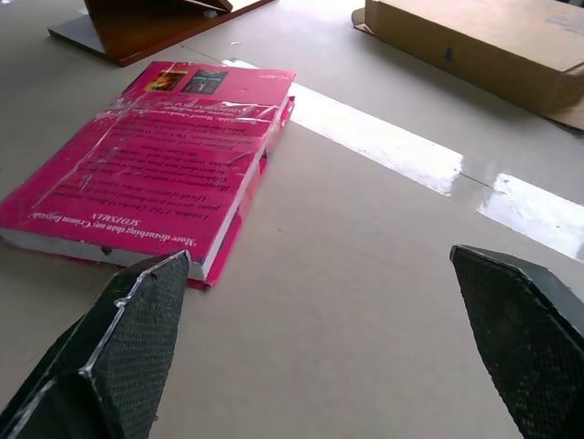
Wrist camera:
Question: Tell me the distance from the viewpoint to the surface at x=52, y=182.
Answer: It's roughly 24.4 centimeters from the lens.

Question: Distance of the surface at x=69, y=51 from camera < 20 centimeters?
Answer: no

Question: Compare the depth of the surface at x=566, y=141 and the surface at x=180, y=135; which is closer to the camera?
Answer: The surface at x=180, y=135, by the look of it.

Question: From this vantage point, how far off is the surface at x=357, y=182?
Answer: 28.0 centimeters or so.

